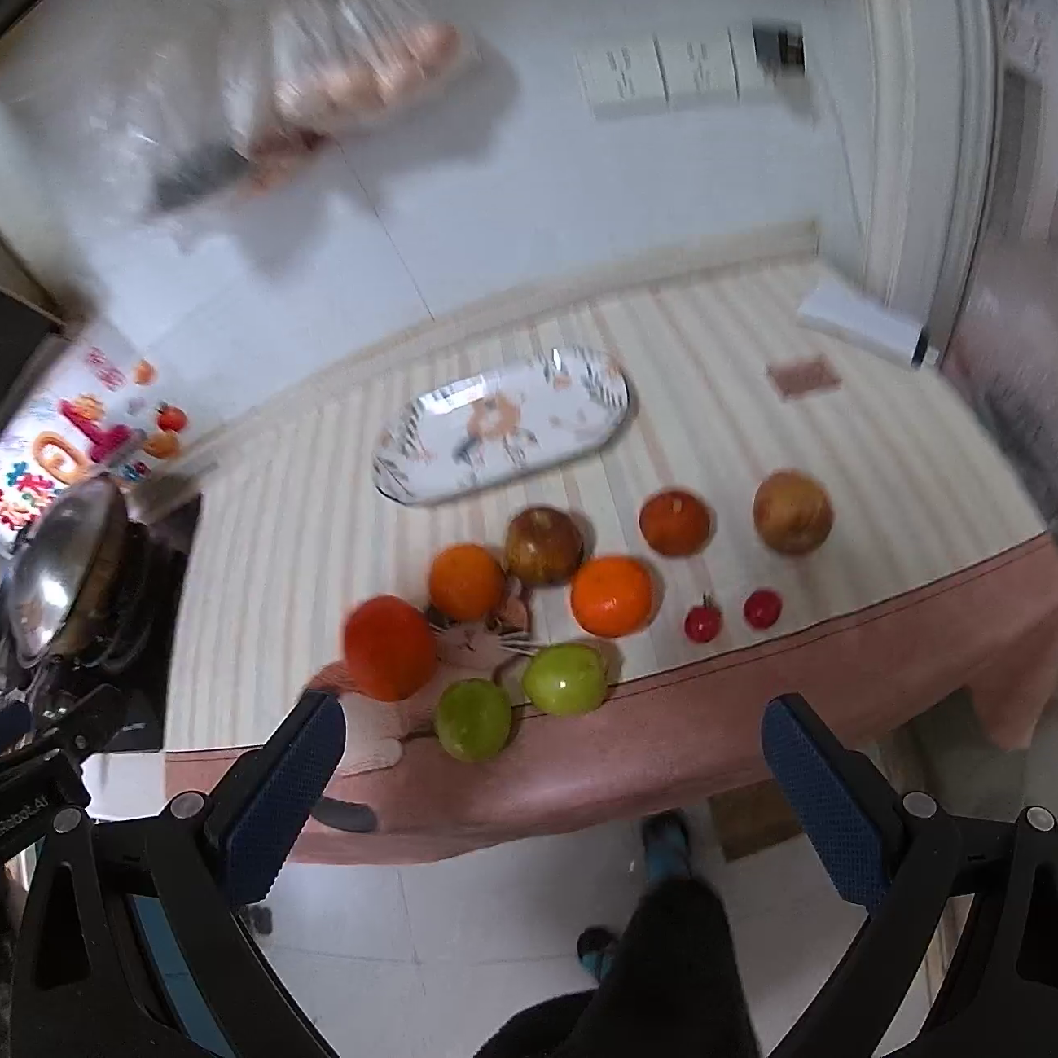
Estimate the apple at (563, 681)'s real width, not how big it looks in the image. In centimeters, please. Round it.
Close to 6 centimeters.

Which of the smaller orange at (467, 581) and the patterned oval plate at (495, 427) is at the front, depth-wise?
It's the smaller orange.

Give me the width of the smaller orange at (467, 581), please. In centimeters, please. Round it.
roughly 6 centimeters

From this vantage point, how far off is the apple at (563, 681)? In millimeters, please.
Close to 336 millimeters.

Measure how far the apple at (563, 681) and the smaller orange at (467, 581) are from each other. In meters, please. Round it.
Approximately 0.12 meters.

